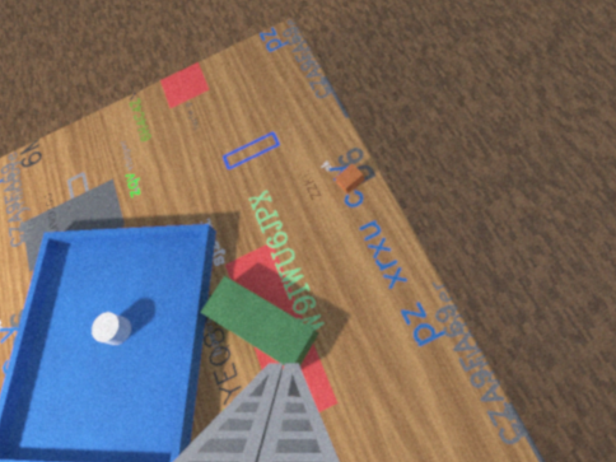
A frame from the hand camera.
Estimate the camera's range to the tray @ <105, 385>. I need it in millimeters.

507 mm

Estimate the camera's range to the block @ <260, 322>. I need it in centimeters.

47.4 cm

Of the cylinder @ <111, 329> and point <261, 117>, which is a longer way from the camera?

Point <261, 117>

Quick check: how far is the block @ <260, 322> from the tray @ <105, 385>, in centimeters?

17.1 cm

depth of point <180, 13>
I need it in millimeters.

1942 mm

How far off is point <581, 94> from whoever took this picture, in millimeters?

1437 mm

